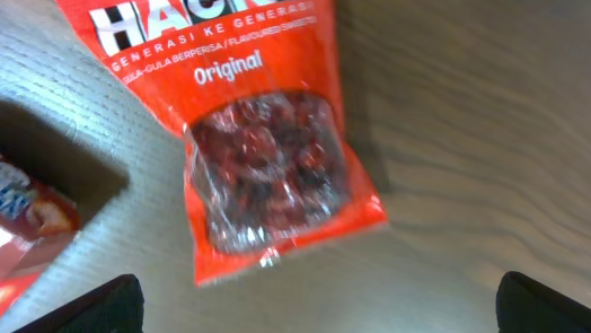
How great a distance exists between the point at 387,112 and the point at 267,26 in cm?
8.8

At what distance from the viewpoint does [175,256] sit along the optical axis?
0.216 meters

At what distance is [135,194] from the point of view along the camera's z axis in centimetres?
20.2

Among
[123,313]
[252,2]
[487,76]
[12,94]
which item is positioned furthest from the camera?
[487,76]

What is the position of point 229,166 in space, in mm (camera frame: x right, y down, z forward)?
(-30, 0, 170)

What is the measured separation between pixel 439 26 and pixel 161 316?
0.775 feet

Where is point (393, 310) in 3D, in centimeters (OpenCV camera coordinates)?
(6.9, 10.2, 25.4)

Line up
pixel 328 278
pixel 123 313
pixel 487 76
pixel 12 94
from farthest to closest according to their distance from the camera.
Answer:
pixel 328 278
pixel 487 76
pixel 12 94
pixel 123 313

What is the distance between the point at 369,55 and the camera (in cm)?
19.9

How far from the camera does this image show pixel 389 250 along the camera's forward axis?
9.40 inches

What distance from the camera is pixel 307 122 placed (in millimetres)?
173

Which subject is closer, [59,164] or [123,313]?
[123,313]

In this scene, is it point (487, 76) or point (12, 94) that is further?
point (487, 76)

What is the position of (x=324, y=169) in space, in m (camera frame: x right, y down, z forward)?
(0.014, 0.002, 0.181)

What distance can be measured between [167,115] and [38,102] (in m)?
0.071

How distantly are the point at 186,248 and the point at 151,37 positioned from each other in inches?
4.67

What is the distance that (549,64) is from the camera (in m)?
0.217

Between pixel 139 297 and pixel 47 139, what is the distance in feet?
0.425

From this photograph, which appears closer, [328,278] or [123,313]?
[123,313]

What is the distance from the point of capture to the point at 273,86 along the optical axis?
165 mm

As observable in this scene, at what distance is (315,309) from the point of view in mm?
243

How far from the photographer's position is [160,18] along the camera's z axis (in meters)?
0.154

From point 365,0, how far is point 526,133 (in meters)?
0.136
